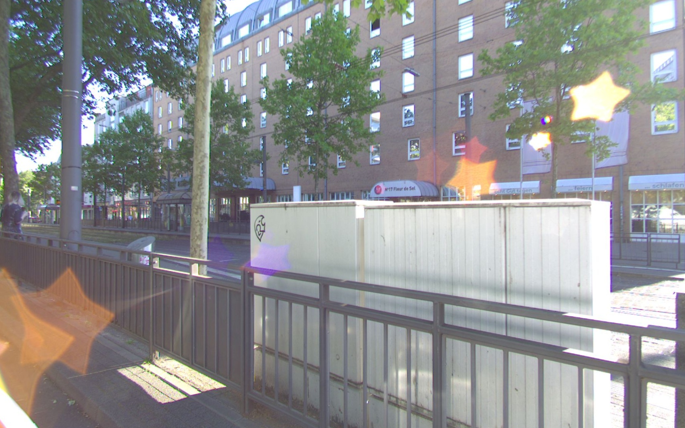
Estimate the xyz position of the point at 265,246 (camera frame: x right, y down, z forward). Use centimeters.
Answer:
(-394, 158, 2008)

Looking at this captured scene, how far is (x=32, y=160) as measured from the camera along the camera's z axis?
38.2 meters

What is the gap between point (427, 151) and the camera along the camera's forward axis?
104 ft

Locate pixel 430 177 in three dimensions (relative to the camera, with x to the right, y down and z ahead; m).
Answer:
(6.82, -2.80, 31.61)

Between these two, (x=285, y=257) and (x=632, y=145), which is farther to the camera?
(x=632, y=145)

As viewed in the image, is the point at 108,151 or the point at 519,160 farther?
the point at 108,151

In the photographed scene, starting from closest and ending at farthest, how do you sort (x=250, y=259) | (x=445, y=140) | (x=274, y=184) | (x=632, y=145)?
(x=250, y=259), (x=632, y=145), (x=445, y=140), (x=274, y=184)

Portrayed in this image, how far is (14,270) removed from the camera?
733 cm

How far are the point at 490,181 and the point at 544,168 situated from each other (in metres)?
6.41

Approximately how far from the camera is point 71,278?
525 centimetres

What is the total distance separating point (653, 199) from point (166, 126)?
59773mm

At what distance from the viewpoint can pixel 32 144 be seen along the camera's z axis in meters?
37.6

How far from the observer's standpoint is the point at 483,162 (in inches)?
1137

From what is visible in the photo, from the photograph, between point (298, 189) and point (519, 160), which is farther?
point (298, 189)

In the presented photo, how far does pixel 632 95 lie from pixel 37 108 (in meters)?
24.4

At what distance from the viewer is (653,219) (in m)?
23.2

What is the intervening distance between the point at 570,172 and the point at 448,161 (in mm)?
8103

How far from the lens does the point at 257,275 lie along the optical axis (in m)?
11.0

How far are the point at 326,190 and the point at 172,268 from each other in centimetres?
2888

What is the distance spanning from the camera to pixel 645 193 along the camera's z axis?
76.7 ft

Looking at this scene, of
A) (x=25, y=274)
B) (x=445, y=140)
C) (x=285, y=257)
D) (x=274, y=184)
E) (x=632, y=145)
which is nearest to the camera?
(x=25, y=274)

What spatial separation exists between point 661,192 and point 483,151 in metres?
10.1

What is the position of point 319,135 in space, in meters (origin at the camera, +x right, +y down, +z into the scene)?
(-1.13, -3.63, 18.99)
